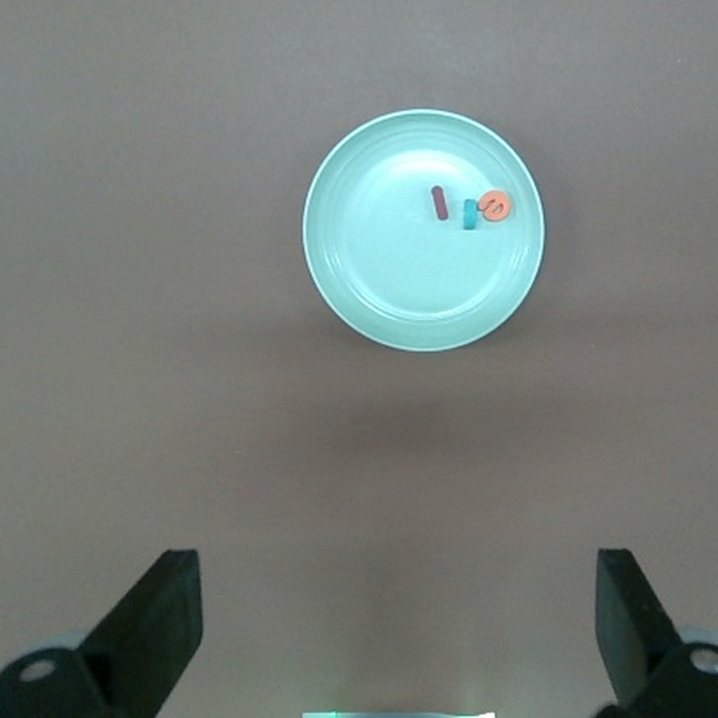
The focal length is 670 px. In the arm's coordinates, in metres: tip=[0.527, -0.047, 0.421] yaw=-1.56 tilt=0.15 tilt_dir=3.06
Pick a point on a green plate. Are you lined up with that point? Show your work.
Green plate: pixel (421, 281)
Spot straight below the gripper: (437, 266)
Error right in the image ≈ -0.014 m
Error up in the image ≈ -0.012 m
Image right, in the arm's axes = (cos(yaw), sin(yaw)) = (cos(-1.56), sin(-1.56)) = (0.011, -1.000)
Image up, in the arm's axes = (-sin(yaw), cos(yaw)) = (1.000, 0.011)
Move = error right * image right + error up * image up = -0.014 * (0.011, -1.000) + (-0.012) * (1.000, 0.011) = (-0.012, 0.014) m
Goal = tip + move = (0.527, -0.047) + (-0.012, 0.014) = (0.515, -0.033) m
Length of the move = sqrt((-0.012)^2 + 0.014^2) = 0.018 m
Lined up (within 0.02 m)? 0.018 < 0.02, so yes
